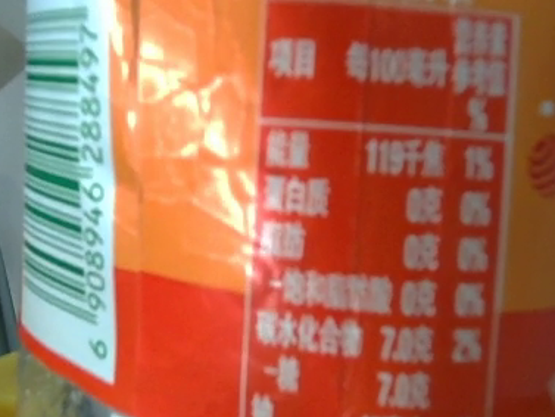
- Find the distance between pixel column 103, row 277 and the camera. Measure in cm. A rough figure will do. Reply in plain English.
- 5 centimetres or so.
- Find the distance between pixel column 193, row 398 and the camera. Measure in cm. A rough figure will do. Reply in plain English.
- Approximately 5 centimetres.
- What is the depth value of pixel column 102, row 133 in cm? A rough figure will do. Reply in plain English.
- 5 centimetres.
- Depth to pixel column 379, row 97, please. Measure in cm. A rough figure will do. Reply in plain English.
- That's 4 centimetres.
